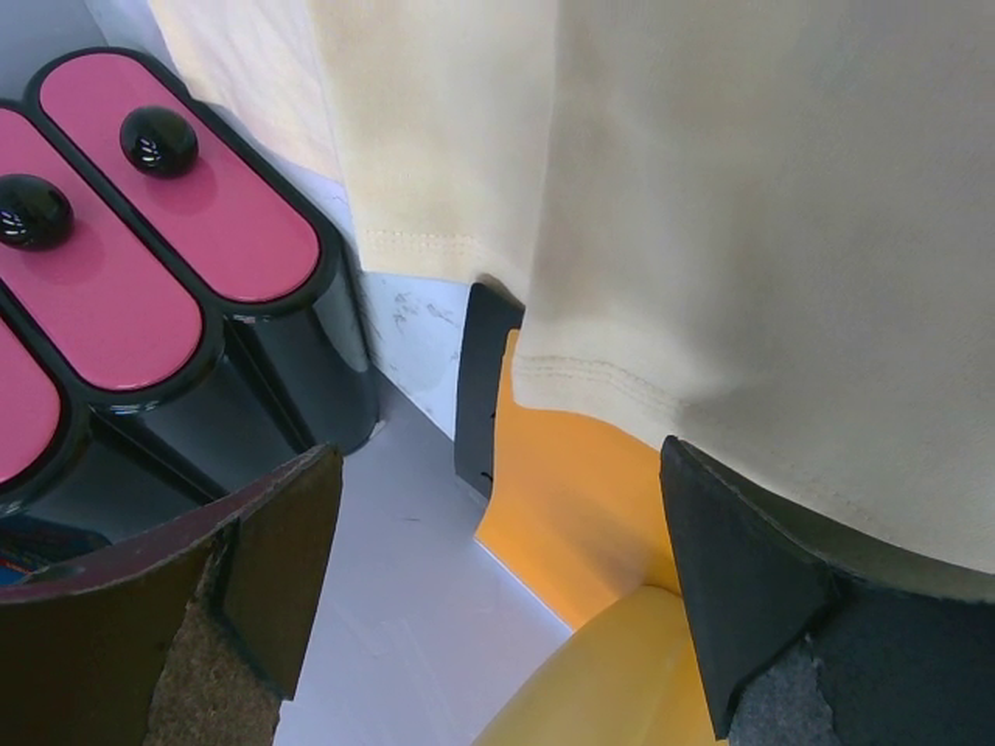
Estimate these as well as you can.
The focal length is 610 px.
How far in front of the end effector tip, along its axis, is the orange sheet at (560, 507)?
45 mm
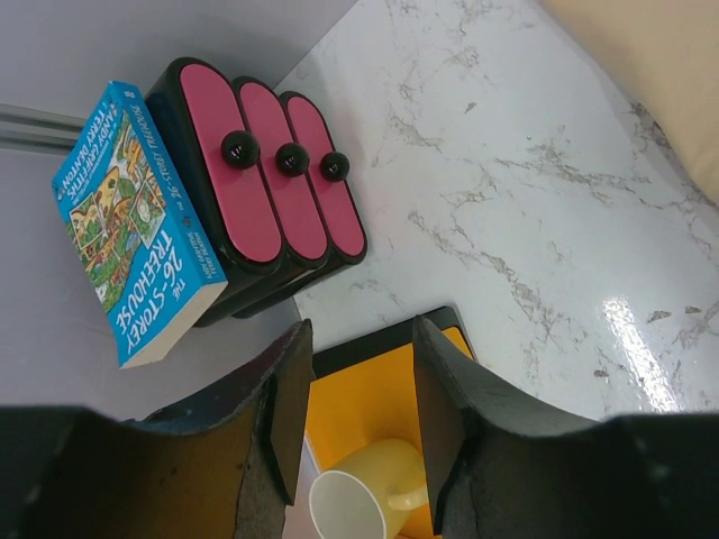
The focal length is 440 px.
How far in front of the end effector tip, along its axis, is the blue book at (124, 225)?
172 mm
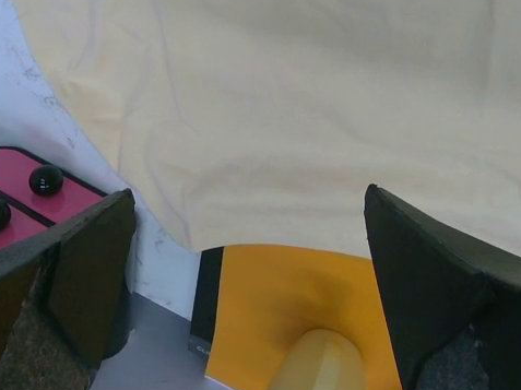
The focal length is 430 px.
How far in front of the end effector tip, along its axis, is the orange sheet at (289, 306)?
51 mm
